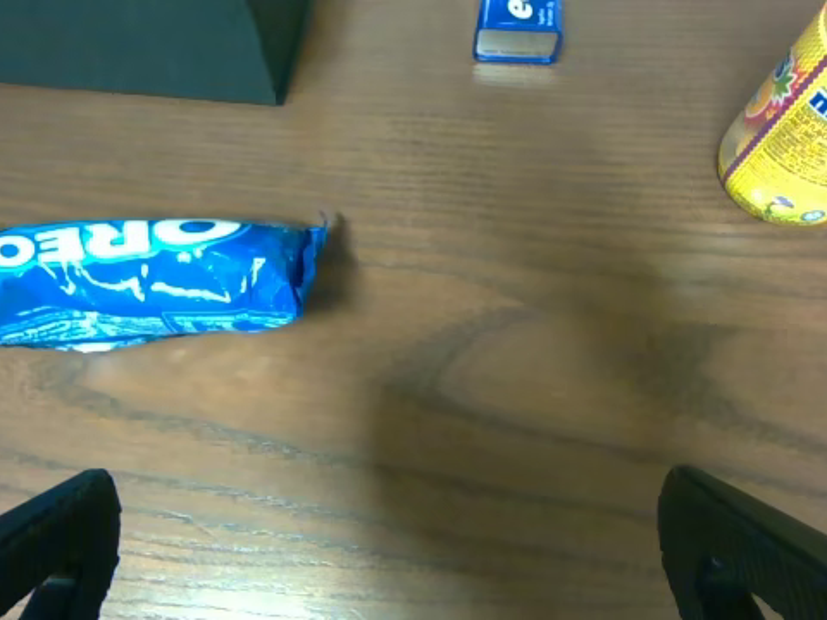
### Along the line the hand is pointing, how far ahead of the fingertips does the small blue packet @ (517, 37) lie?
About 21 centimetres.

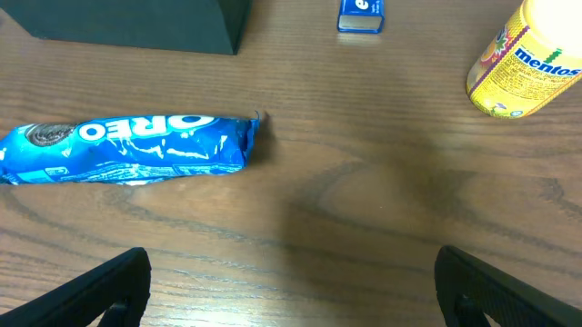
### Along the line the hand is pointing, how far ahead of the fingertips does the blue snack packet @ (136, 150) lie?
About 10 centimetres.

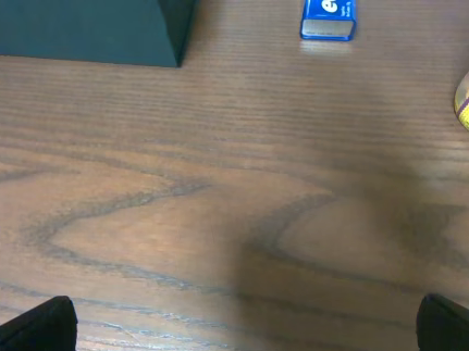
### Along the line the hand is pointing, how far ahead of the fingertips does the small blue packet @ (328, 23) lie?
About 21 centimetres.

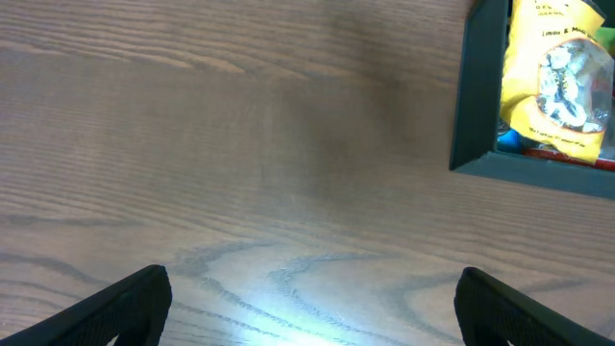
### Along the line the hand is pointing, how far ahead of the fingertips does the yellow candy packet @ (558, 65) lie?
About 20 centimetres.

